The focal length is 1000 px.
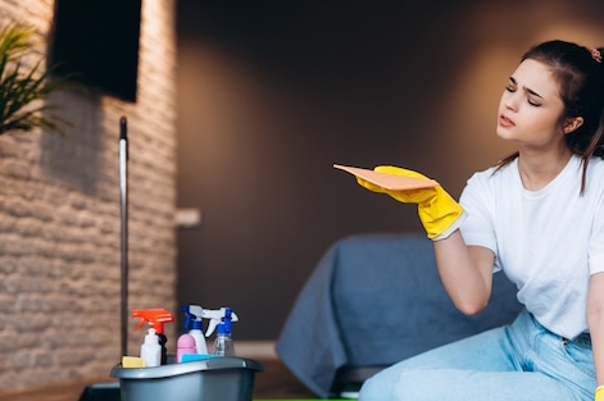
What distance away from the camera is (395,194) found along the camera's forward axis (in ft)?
6.41

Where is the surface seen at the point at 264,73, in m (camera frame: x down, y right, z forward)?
(-0.83, -0.24, 6.55)

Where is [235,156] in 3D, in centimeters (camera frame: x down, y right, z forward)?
(-29, -44, 651)

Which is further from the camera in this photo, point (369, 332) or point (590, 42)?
point (590, 42)

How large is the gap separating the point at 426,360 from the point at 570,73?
738 mm

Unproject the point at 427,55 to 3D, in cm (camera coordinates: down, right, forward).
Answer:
(-92, 79, 633)

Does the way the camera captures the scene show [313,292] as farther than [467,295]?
Yes

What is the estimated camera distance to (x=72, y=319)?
4.42 m

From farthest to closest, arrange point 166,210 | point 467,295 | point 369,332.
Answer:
1. point 166,210
2. point 369,332
3. point 467,295

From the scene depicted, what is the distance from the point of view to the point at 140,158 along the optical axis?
5284mm

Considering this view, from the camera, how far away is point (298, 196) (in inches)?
252

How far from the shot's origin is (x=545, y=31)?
20.3ft

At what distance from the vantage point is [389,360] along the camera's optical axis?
3254 mm

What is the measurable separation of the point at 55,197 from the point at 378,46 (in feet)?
9.29

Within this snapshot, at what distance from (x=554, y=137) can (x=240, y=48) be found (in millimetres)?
4619

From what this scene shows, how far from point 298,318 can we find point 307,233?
2978 millimetres

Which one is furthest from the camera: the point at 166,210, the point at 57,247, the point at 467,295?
the point at 166,210

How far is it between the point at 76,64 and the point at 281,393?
172 centimetres

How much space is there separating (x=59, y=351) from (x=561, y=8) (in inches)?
147

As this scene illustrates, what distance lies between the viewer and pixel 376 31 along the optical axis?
642 cm

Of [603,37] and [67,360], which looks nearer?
[67,360]

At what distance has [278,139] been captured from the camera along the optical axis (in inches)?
255

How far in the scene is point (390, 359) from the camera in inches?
128
